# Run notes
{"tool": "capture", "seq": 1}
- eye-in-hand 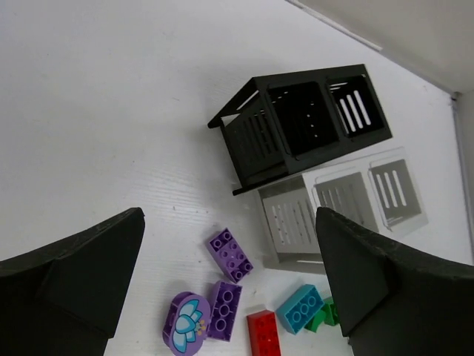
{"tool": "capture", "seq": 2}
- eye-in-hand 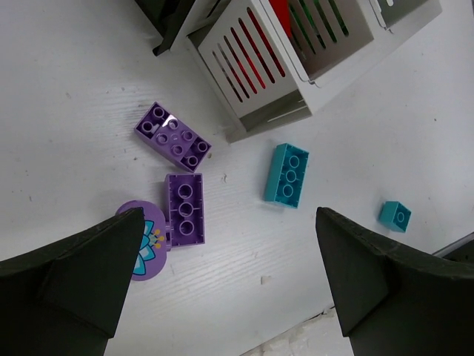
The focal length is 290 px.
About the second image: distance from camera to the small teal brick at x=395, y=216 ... 38.1cm
